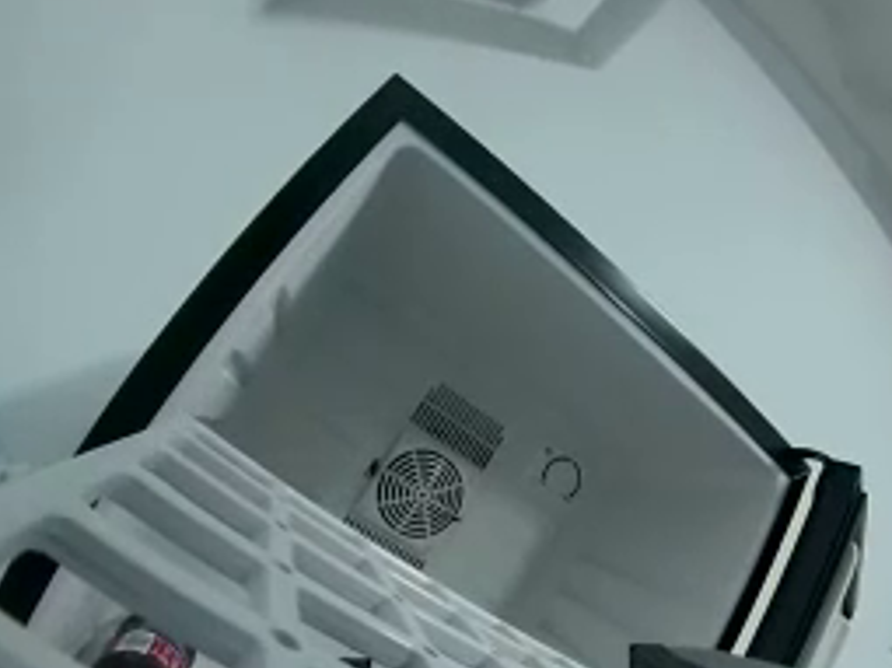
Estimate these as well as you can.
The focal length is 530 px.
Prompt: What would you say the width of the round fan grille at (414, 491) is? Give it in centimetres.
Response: 8.0 centimetres

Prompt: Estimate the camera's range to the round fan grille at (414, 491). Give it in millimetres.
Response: Somewhere near 465 millimetres.

